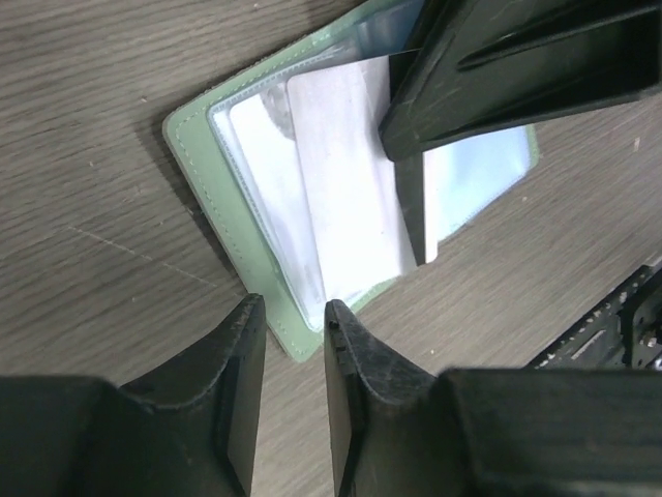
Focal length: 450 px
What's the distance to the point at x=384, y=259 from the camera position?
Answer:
Around 7.2 inches
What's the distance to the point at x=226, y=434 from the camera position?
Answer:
Around 2.7 inches
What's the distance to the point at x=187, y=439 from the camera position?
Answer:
Around 1.9 inches
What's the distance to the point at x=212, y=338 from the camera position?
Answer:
Around 4.0 inches
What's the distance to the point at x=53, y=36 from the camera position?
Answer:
Around 4.3 inches
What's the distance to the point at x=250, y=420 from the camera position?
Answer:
Around 4.2 inches
